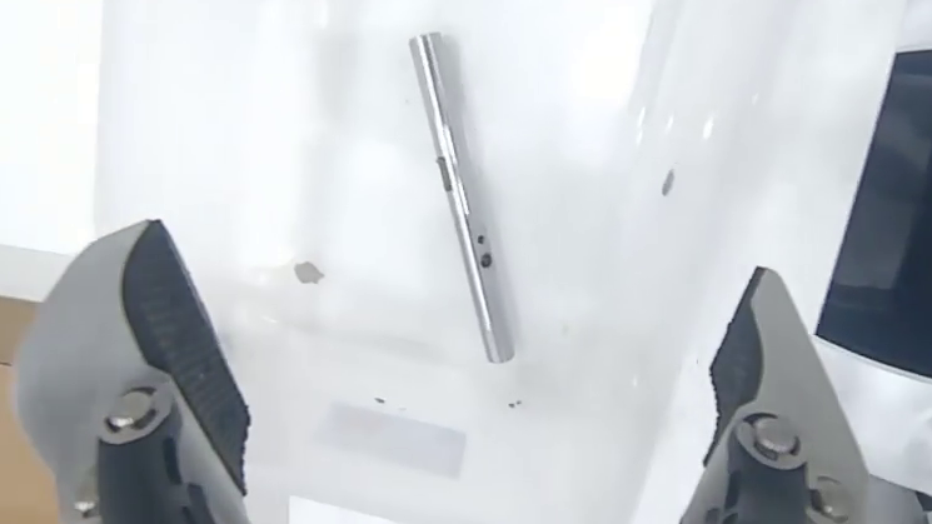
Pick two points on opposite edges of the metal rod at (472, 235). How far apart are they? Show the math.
Physical size ≈ 15.4 cm
Edge pixels: (423, 34), (504, 361)
Size in the image = √((504 - 423)² + (361 - 34)²) = 337 px
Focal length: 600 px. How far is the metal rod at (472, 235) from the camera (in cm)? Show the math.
Depth = focal length · physical size / size in the image = 600 · 15.4 / 337 = 27.4 cm
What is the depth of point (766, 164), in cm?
24.8
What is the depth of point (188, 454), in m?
0.084
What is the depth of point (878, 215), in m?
0.613
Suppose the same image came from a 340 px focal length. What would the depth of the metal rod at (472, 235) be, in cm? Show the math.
Depth = focal length · physical size / size in the image = 340 · 15.4 / 337 = 15.5 cm
